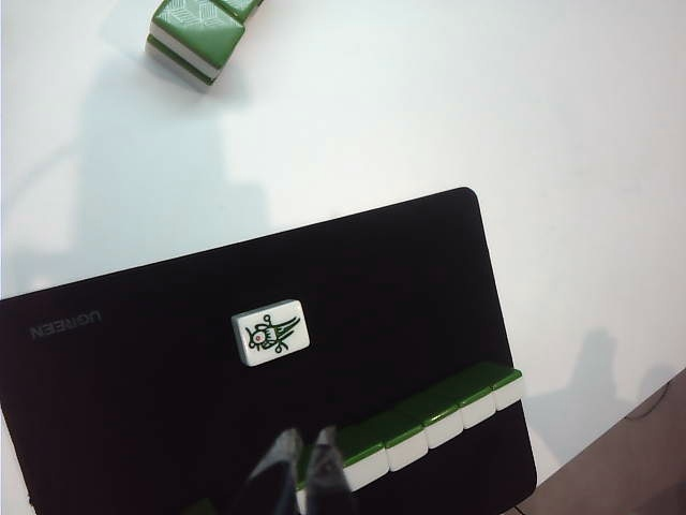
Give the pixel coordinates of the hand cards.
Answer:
[429, 420]

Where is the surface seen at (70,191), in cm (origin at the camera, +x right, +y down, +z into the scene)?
(-16.6, -4.0, 28.8)

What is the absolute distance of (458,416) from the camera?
359 mm

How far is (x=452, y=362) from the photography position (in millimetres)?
413

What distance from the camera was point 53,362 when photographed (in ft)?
0.913

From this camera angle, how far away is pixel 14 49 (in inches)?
10.87

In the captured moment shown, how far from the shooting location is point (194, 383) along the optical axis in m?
0.314

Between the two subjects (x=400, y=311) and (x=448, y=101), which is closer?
(x=400, y=311)

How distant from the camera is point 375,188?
38.5cm

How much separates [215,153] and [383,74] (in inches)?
6.04

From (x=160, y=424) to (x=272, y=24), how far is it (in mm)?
281

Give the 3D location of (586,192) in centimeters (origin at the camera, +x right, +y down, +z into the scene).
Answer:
(24.1, -6.8, 50.3)

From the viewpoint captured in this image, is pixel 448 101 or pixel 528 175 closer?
pixel 448 101

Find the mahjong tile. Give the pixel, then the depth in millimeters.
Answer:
(270,332), 315 millimeters

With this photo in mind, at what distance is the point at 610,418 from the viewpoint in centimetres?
51.3

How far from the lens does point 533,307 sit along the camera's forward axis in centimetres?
46.4

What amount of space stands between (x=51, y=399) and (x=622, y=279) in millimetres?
527

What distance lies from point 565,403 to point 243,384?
326mm
